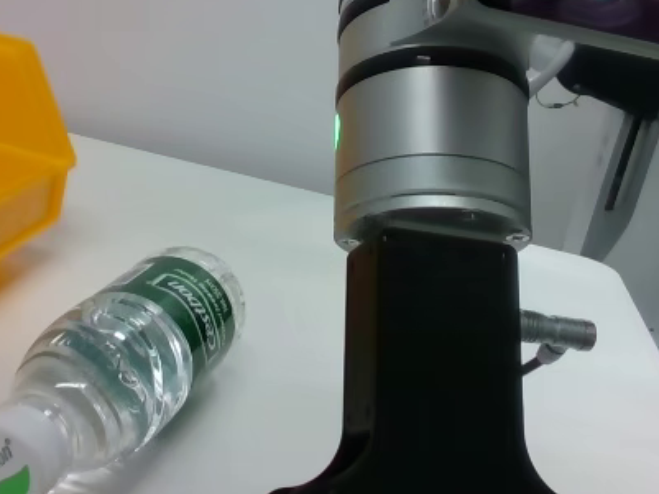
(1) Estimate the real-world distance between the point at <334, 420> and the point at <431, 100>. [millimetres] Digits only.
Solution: 249
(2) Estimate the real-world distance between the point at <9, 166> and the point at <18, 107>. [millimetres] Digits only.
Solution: 33
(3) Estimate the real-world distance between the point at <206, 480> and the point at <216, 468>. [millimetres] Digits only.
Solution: 10
